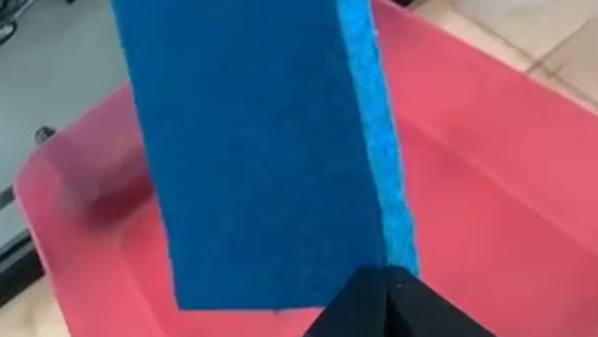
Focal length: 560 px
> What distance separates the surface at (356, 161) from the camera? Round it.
0.11 metres
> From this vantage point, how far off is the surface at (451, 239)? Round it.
0.25 metres
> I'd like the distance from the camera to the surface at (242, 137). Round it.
0.12 metres
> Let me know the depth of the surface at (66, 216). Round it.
0.29 metres
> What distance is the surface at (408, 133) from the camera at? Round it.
0.29 metres
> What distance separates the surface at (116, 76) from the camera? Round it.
2.04 metres
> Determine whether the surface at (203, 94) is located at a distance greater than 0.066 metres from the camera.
Yes
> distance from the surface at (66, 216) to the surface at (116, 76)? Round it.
1.86 metres
